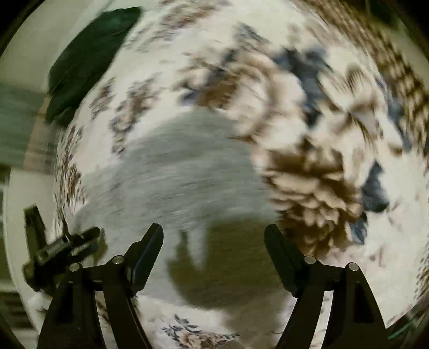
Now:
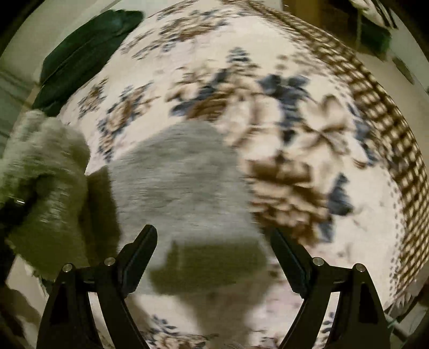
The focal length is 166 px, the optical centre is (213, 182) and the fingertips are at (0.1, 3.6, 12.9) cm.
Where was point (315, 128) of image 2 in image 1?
[342, 107]
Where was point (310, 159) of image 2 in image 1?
[340, 146]
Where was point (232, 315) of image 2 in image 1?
[253, 316]
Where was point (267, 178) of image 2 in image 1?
[292, 171]
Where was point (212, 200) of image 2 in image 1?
[227, 197]
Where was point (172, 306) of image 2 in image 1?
[192, 307]
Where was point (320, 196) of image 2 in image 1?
[352, 190]
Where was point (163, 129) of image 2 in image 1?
[173, 121]
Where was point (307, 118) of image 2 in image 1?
[332, 96]
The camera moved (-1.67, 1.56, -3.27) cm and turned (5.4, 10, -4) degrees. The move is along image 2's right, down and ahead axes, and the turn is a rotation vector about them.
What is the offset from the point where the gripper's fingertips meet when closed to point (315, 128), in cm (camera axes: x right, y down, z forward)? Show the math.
Same point in image 1: (342, 107)
Lens distortion: too large to triangulate
Depth by eye ≈ 23.2 cm
Right of the camera ≈ 17.4 cm
Down from the camera ≈ -9.2 cm
From the fingertips = (right, down, depth) - fingertips = (17.4, -9.2, 23.2) - (0.1, 3.6, 12.9) = (17.3, -12.8, 10.3) cm
Between the fingers? no
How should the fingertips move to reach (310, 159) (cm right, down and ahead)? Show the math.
Same point in image 1: (340, 146)
Lens distortion: too large to triangulate
Depth by eye ≈ 22.6 cm
Right of the camera ≈ 15.2 cm
Down from the camera ≈ -3.5 cm
From the fingertips = (right, down, depth) - fingertips = (15.2, -3.5, 22.6) - (0.1, 3.6, 12.9) = (15.1, -7.1, 9.7) cm
Between the fingers? no
